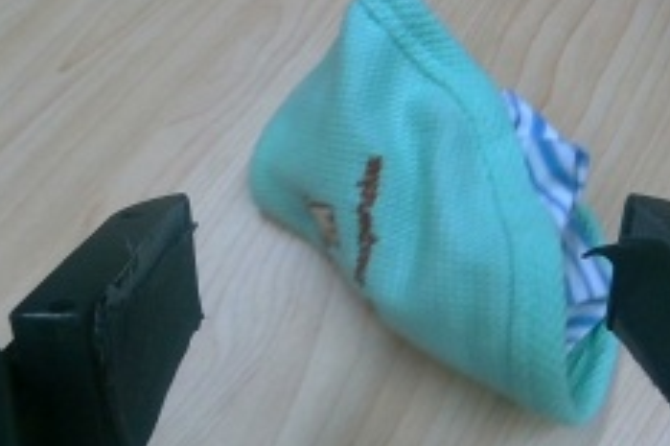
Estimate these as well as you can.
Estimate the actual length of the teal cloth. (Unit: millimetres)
138 mm
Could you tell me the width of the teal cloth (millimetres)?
67 mm
